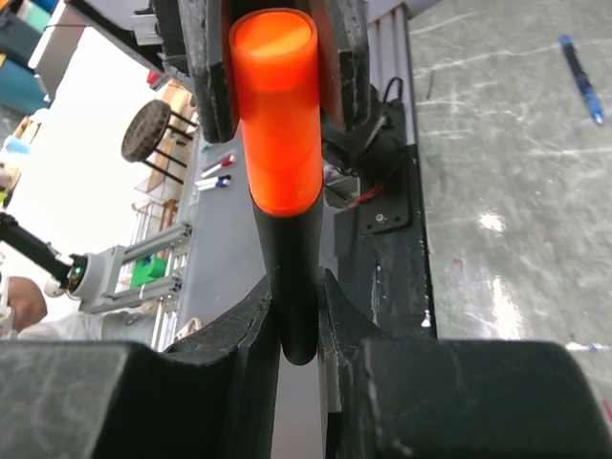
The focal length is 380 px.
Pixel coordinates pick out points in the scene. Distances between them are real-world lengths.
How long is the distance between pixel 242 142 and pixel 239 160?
4.3 cm

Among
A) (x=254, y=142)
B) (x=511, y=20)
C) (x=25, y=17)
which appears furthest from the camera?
(x=25, y=17)

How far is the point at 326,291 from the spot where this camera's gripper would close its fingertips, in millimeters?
41

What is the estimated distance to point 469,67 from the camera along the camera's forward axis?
482mm

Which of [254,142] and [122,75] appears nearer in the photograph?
[254,142]

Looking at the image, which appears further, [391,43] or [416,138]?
[391,43]

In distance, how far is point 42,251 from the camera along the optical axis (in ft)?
2.620

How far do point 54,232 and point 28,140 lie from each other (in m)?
0.515

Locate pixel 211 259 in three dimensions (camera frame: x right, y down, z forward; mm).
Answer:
(-191, 61, 710)

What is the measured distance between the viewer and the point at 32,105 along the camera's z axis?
2.059 meters

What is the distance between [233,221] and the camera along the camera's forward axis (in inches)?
27.80

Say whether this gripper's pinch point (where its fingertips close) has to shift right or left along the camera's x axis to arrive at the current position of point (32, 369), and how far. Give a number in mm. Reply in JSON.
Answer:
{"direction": "left", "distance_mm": 19}

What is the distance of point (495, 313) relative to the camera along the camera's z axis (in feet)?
1.173

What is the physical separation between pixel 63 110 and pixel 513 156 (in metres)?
2.415

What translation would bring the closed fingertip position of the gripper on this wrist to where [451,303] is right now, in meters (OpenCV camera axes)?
(0.149, 0.061, 0.240)

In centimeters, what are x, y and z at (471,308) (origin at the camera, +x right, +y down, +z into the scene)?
(15.9, 8.1, 37.4)

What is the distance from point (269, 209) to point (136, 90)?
8.888ft

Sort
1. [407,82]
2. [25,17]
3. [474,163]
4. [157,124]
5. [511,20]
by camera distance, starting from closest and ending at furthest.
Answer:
[474,163], [511,20], [407,82], [157,124], [25,17]

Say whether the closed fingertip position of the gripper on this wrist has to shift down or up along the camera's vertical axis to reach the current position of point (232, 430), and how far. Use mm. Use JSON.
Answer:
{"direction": "down", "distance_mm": 17}

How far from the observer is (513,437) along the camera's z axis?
2.9 centimetres

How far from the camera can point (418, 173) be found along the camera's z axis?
1.554 feet

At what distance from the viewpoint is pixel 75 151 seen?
209.8 centimetres

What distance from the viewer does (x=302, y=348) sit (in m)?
0.121

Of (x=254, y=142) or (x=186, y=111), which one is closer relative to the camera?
(x=254, y=142)

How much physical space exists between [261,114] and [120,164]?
2.504 m

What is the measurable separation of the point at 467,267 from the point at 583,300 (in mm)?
104

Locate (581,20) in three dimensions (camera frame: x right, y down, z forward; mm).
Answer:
(293, -225, 406)
